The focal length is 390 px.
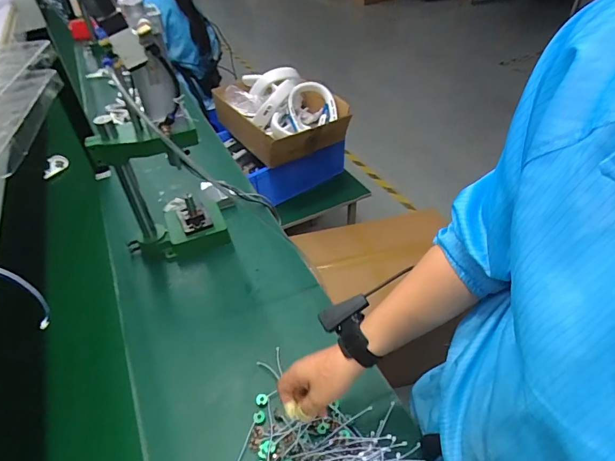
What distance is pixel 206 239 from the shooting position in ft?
2.959

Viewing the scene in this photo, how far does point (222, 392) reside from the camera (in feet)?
2.177

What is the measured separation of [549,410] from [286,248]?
0.677 meters

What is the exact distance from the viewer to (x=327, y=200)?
1.463 metres

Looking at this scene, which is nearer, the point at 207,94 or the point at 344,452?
the point at 344,452

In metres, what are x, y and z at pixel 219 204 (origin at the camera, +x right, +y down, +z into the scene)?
(-0.220, -0.065, 0.980)

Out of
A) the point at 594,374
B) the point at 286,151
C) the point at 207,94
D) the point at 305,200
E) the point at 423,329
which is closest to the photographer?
the point at 594,374

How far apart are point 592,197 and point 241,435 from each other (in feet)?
1.871

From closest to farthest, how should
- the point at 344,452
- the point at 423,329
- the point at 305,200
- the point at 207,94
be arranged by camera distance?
1. the point at 423,329
2. the point at 344,452
3. the point at 305,200
4. the point at 207,94

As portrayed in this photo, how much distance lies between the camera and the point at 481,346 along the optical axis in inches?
17.22

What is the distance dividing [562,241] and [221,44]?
246.5 centimetres

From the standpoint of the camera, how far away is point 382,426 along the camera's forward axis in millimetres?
596

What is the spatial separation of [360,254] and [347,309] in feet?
2.352

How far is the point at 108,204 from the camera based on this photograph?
1.095 m

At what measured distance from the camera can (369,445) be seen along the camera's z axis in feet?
1.832

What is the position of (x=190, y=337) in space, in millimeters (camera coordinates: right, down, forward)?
(-219, 200, 733)

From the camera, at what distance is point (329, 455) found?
0.555 m

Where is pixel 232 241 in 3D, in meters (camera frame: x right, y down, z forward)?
(-0.177, 0.025, 0.918)

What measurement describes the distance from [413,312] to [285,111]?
1082mm

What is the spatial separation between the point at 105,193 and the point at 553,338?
114.7 cm

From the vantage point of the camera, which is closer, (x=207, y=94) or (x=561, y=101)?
(x=561, y=101)

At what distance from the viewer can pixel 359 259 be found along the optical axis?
121.9 cm
